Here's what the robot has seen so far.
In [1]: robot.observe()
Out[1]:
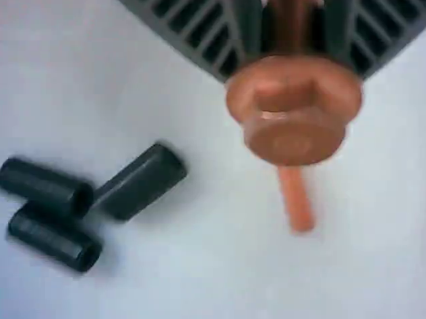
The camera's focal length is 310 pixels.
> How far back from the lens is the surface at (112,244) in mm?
225
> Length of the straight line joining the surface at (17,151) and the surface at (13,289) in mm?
97
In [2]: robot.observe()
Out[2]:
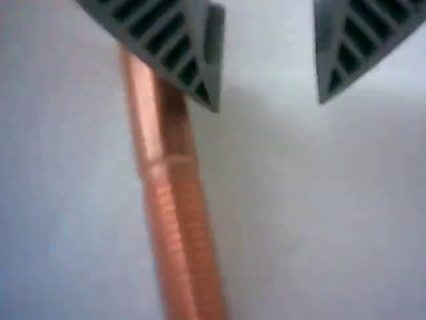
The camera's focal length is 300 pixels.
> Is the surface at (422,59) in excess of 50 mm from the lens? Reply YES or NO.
YES.
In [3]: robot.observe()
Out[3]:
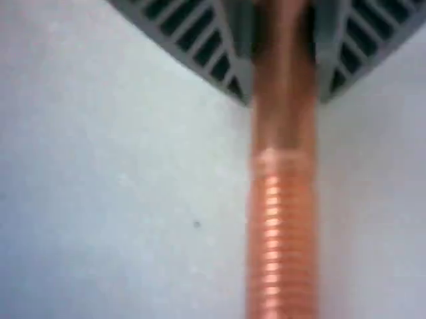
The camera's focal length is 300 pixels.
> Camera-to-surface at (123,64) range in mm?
97
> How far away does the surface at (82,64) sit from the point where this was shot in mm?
98
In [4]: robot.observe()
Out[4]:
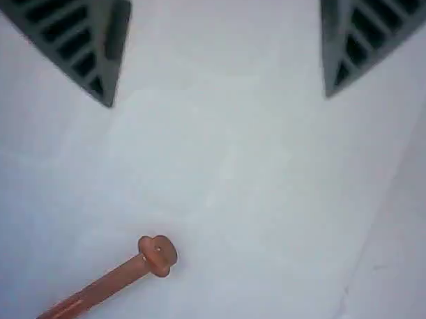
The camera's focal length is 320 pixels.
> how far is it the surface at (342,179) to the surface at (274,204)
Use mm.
57
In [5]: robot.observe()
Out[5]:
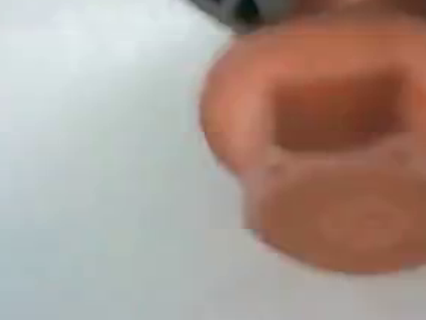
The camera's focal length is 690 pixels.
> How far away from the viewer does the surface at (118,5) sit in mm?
109
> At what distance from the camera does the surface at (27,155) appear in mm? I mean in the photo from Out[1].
211
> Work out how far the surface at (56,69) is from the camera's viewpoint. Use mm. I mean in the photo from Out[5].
111
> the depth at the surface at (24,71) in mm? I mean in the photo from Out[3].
97
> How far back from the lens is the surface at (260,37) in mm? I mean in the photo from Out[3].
85
